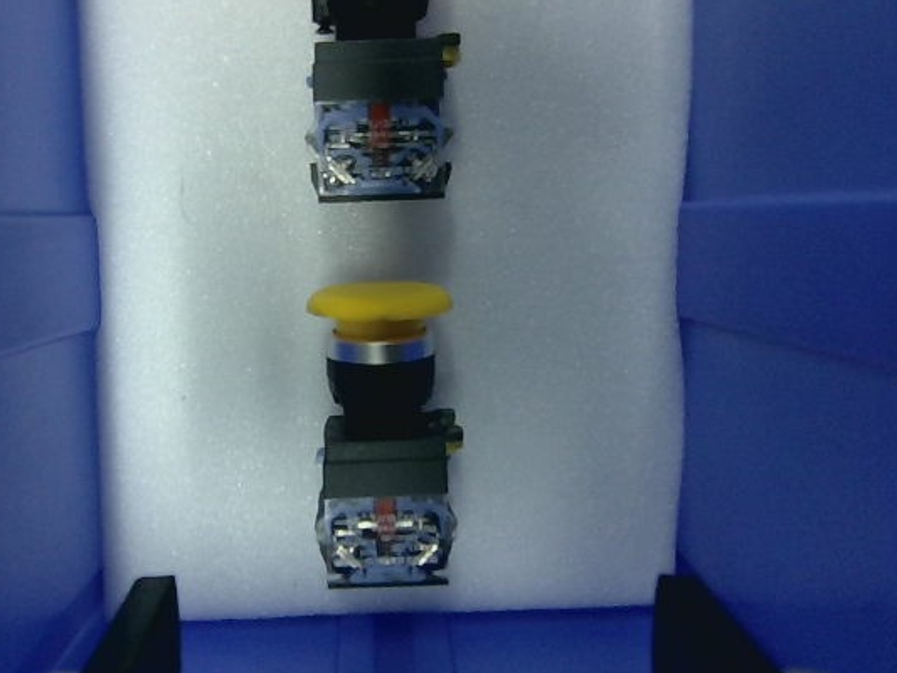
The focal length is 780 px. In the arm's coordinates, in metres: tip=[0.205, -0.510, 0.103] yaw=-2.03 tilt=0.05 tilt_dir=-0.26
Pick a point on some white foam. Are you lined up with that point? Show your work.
White foam: at (551, 236)
Where the gripper would land: (413, 521)
Gap right in the picture ≈ 0.043 m
Gap up in the picture ≈ 0.074 m
Picture right, in the arm's axes = (cos(yaw), sin(yaw)) = (cos(-2.03), sin(-2.03)) = (-0.443, -0.896)
Picture up, in the arm's axes = (-sin(yaw), cos(yaw)) = (0.896, -0.443)
Move = gap right × picture right + gap up × picture up = 0.043 × (-0.443, -0.896) + 0.074 × (0.896, -0.443) = (0.047, -0.071) m
New position = tip + move = (0.205, -0.510) + (0.047, -0.071) = (0.252, -0.581) m
Distance to move = √(0.047² + (-0.071)²) = 0.085 m
Lined up (within 0.02 m)? 0.085 ≥ 0.02, so no
